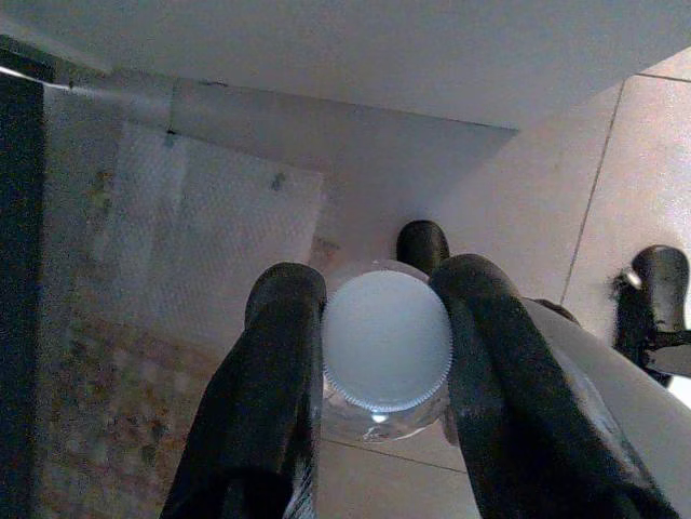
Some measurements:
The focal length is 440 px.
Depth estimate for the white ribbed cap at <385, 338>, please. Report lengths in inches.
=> around 3.5 inches
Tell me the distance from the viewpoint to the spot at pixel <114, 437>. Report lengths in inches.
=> around 28.4 inches
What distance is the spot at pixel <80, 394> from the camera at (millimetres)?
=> around 716 millimetres
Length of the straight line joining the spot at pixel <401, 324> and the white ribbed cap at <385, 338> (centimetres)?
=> around 0.4 centimetres
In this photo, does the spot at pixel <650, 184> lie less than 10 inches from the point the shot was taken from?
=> no
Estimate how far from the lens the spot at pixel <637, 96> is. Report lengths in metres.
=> around 0.554 metres
